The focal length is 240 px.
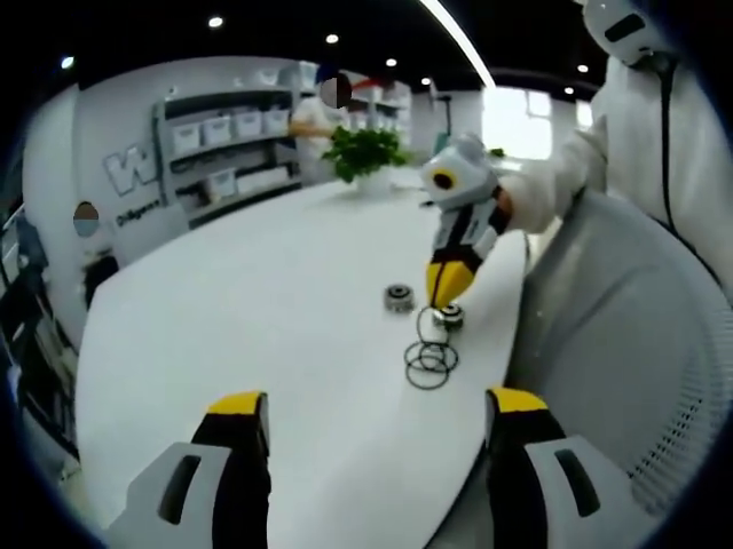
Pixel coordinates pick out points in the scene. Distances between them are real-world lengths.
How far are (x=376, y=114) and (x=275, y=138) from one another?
1.75 m

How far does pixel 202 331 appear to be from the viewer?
0.29 m

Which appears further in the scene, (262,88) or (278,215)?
(262,88)

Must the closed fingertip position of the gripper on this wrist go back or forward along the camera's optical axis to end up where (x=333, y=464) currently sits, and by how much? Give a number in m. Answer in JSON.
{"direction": "forward", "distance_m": 0.036}

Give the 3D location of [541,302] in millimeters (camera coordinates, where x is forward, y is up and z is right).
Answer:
(290, -32, 243)

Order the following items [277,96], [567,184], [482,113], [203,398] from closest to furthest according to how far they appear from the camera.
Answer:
[203,398], [567,184], [277,96], [482,113]

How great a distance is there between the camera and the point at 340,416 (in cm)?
19.2

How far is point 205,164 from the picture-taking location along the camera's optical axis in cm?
192.2

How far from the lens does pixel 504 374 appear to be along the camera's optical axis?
21.3cm

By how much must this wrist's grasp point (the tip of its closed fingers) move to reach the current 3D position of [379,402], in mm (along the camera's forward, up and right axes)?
(89, -54, 3)

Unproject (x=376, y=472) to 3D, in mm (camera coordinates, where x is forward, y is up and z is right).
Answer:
(145, -149, 3)

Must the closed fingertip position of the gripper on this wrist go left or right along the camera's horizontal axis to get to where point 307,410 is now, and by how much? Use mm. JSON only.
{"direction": "left", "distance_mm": 64}

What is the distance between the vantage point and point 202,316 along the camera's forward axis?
32.7 cm

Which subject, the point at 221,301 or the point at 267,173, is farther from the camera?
the point at 267,173

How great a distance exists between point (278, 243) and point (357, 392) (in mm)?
470

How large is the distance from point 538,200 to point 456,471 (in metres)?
0.32

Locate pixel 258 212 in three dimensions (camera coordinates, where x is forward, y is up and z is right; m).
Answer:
(0.939, 0.293, -0.493)

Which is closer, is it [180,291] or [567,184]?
[567,184]

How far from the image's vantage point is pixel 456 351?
0.25 m

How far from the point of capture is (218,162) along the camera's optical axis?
2.04 meters

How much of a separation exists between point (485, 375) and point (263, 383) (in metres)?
0.23

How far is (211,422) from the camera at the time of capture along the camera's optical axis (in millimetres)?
67

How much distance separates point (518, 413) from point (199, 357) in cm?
33.9

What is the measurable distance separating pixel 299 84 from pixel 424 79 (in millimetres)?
3379

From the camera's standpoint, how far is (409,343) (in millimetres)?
267

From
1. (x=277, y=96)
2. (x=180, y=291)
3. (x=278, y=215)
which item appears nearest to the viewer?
(x=180, y=291)

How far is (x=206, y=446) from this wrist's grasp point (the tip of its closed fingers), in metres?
0.09
